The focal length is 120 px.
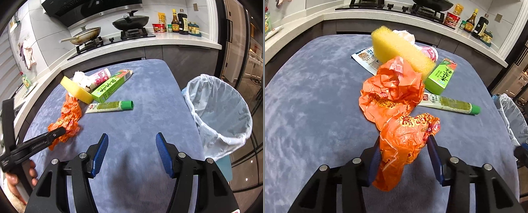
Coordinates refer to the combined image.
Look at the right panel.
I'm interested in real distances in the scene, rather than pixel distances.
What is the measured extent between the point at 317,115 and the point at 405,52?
0.17 metres

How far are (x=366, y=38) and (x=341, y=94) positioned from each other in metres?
0.27

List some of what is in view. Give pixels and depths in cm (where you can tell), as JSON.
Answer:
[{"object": "blue table", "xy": [299, 107]}, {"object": "orange wrapper", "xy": [404, 141], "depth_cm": 10.2}]

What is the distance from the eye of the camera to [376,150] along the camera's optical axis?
93 mm

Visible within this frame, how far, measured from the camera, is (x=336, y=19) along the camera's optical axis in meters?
0.43

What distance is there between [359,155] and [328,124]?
0.223ft

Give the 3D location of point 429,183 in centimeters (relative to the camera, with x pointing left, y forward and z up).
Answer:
(-4.1, 12.8, -10.3)

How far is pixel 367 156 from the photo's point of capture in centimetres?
8.3

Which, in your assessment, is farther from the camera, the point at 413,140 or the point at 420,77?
the point at 420,77

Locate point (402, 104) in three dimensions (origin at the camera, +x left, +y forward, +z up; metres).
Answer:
(-0.008, 0.166, 0.003)

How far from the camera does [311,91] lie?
186 mm

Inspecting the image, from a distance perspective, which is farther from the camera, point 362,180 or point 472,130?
point 472,130

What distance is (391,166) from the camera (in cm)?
9.7

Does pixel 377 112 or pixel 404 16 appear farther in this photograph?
pixel 404 16

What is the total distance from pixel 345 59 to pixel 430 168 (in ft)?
0.96

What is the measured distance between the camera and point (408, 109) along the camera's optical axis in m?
0.17

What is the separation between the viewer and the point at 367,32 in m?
0.53

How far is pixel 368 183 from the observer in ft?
0.20
